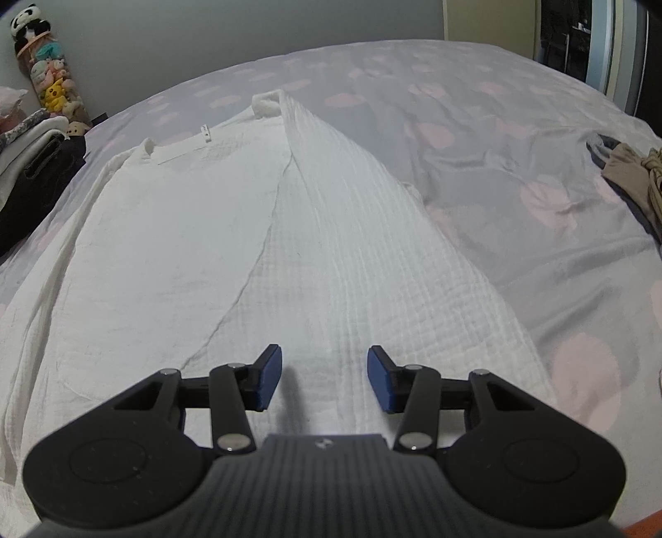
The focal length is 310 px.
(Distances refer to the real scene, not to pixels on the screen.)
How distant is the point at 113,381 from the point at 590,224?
0.441 m

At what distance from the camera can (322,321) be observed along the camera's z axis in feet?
0.653

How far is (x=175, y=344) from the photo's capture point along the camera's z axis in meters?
0.200

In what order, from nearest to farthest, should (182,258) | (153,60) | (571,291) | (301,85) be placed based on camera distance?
(571,291), (182,258), (301,85), (153,60)

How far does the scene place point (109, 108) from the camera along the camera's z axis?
1350 mm

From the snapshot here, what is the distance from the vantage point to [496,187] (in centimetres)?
26.5

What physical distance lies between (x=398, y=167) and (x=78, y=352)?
0.359 meters

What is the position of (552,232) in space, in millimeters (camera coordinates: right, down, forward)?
(198, -44, 221)

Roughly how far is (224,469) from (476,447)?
0.051 m

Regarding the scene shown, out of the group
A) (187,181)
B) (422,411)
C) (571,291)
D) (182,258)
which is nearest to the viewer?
(422,411)

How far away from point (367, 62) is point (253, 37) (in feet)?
3.686

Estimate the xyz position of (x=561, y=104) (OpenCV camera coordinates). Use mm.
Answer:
(456, -346, 404)

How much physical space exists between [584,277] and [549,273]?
0.037 metres

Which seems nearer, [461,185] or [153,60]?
[461,185]

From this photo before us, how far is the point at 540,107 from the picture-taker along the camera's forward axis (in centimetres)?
39.0

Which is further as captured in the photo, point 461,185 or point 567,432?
point 461,185

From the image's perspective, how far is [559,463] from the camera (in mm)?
43

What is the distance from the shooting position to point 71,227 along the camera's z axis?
31.4 centimetres

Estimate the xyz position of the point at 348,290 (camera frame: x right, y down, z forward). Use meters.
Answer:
(0.013, 0.005, 0.202)

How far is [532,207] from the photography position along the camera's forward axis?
9.57 inches

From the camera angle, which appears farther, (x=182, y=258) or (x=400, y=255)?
(x=182, y=258)

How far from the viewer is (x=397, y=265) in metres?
0.189

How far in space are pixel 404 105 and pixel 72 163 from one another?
0.656 metres
